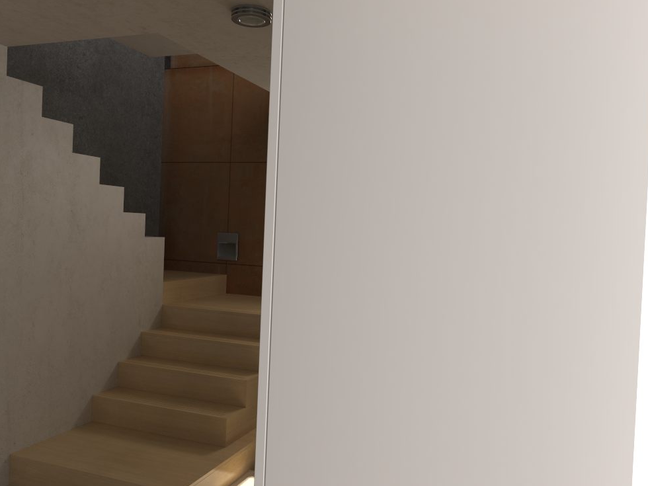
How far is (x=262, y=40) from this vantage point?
2959 mm

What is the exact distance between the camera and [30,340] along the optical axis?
351cm

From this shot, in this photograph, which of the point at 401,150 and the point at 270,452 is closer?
the point at 401,150

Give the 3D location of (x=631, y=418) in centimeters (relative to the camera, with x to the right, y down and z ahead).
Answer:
(44, 25, 84)

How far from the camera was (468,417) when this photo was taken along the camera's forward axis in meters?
0.92

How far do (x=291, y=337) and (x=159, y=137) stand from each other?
521cm

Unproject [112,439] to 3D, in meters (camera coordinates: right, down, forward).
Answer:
(-1.34, 1.24, 3.71)

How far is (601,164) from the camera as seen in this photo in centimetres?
85

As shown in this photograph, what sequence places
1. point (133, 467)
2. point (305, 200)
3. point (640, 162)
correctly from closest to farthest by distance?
point (640, 162) → point (305, 200) → point (133, 467)

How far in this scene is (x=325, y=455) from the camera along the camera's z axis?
1.00 metres

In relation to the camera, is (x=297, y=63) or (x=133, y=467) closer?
(x=297, y=63)

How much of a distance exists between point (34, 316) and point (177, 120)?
2.84 meters

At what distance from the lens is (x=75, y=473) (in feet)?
10.6

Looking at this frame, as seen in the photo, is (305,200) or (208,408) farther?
(208,408)

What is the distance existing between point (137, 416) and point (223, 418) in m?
0.65

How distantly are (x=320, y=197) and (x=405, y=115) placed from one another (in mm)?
197

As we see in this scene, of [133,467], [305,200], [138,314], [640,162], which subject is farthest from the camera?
[138,314]

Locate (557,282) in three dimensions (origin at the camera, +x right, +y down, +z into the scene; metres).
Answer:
(0.35, 0.06, 0.87)

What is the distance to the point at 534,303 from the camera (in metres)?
0.88

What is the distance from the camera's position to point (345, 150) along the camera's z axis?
0.99 m

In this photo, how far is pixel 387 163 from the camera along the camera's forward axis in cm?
96

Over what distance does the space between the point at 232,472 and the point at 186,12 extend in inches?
102

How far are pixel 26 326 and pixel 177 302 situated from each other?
1.49 metres
